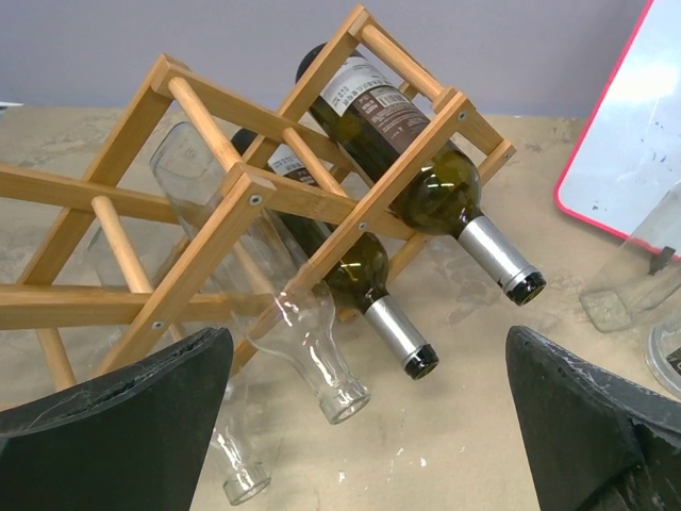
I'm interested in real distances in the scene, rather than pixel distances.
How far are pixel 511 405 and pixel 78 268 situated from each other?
0.46 metres

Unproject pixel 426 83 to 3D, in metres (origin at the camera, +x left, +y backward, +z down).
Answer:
(-0.060, -0.313, -0.119)

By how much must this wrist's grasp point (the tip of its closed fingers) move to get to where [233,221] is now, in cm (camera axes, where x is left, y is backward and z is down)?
(6.6, -11.0, -4.5)

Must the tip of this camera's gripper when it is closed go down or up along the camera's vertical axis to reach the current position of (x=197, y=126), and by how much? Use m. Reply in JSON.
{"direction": "up", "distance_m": 0.103}

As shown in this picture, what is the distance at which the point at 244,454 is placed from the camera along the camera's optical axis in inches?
12.82

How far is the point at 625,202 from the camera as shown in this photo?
498mm

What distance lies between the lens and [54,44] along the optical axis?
58.0 cm

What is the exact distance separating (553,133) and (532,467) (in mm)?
631

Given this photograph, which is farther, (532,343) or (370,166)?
(370,166)

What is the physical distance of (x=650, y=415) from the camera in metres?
0.07

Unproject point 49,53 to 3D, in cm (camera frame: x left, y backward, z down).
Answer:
(34.8, -59.1, -24.3)

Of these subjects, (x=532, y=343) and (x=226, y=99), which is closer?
(x=532, y=343)

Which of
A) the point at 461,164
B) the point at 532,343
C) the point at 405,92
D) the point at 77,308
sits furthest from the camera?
the point at 405,92

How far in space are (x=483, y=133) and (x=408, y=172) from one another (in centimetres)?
8.4

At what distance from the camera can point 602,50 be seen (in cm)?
57.9

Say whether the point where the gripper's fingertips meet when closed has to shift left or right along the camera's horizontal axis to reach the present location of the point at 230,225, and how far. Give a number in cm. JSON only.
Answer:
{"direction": "left", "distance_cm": 6.8}

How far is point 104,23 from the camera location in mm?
560

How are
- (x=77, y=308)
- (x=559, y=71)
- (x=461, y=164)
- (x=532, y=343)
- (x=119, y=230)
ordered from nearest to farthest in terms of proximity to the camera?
(x=532, y=343), (x=77, y=308), (x=119, y=230), (x=461, y=164), (x=559, y=71)

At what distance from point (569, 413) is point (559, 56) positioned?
2.064 ft

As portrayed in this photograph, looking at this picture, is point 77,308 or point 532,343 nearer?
point 532,343

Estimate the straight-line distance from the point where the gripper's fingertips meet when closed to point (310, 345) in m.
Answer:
0.15

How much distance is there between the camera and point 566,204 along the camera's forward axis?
0.53 metres

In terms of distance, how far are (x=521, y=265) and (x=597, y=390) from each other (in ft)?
0.79

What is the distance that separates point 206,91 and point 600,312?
17.41 inches

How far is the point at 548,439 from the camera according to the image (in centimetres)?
10.5

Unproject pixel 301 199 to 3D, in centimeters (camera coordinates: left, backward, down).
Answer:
(2.3, -28.8, -3.5)

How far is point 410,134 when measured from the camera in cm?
34.7
